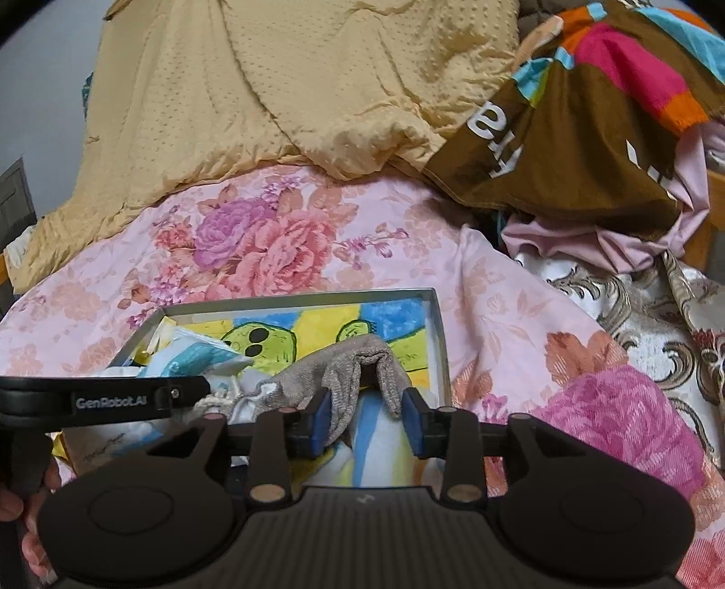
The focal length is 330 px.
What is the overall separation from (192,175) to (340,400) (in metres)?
0.531

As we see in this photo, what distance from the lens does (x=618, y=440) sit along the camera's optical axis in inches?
6.18

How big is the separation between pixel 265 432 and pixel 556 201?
12.42 inches

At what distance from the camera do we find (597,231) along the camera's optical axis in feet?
0.851

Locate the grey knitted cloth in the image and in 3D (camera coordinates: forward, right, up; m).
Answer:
(358, 367), at (0.146, -0.004, -0.023)

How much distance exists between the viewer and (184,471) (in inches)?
2.25

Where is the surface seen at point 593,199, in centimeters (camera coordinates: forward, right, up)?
(24.3, 20.7, 10.5)

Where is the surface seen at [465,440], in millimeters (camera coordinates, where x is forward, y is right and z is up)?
(78, 25, -32)

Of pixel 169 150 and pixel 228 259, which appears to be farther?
pixel 169 150

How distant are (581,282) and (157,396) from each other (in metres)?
0.346

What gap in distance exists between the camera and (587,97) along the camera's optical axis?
8.83 inches

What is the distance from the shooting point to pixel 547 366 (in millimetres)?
227

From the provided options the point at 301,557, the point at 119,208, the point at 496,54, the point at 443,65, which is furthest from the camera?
the point at 119,208

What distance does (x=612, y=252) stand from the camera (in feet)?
0.805

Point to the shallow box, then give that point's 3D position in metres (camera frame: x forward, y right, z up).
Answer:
[437, 332], at (0.289, 0.062, -0.016)

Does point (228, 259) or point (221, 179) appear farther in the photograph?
point (221, 179)

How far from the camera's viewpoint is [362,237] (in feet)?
1.416

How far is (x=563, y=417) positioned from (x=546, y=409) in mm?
14

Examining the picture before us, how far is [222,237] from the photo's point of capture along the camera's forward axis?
454mm
